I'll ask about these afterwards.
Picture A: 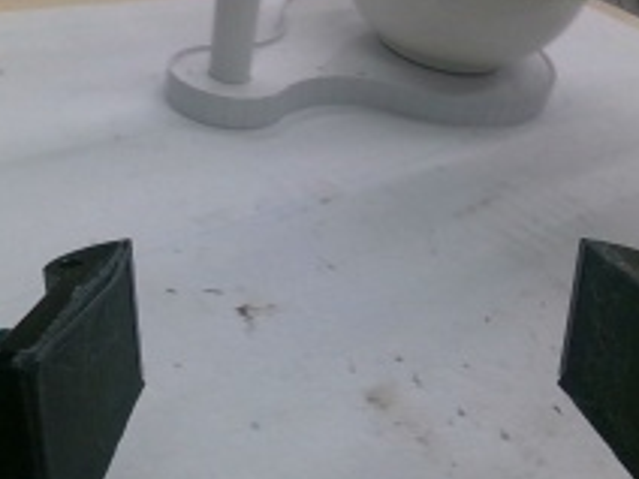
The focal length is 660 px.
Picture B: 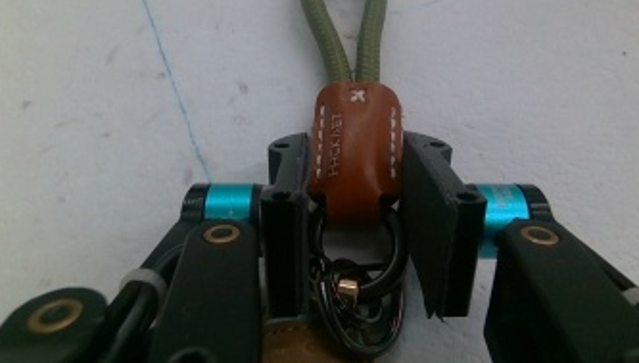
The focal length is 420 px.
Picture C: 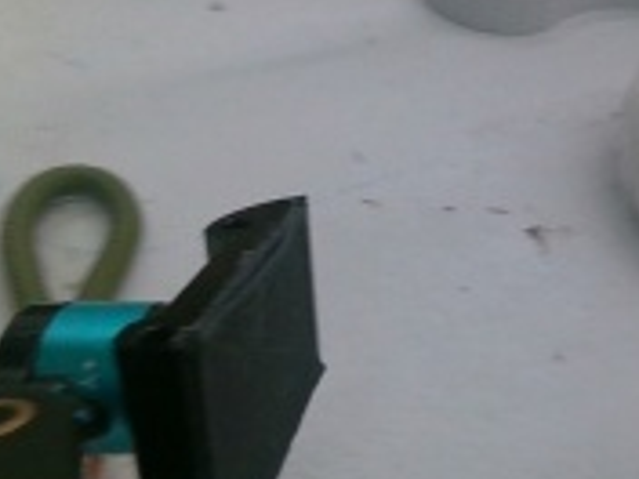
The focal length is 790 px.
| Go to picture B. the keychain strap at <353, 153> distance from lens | 9.3 cm |
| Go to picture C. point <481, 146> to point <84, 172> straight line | 11.1 cm |
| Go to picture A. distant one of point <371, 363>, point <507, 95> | Point <507, 95> |
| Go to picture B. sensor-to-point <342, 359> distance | 8.1 cm |
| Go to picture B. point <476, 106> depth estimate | 12.6 cm |
